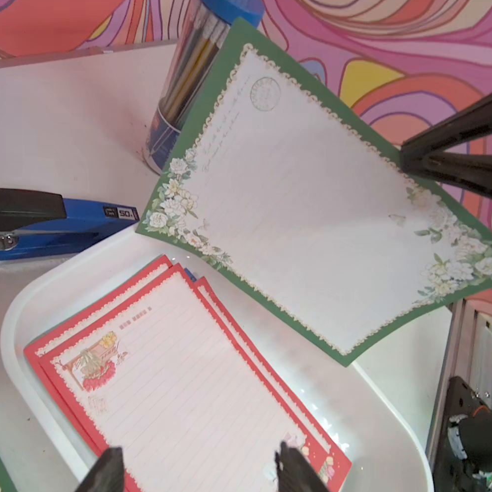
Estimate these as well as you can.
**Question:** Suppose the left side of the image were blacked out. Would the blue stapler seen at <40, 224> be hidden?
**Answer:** Yes

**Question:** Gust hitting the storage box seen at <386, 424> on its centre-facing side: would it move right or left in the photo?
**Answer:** Right

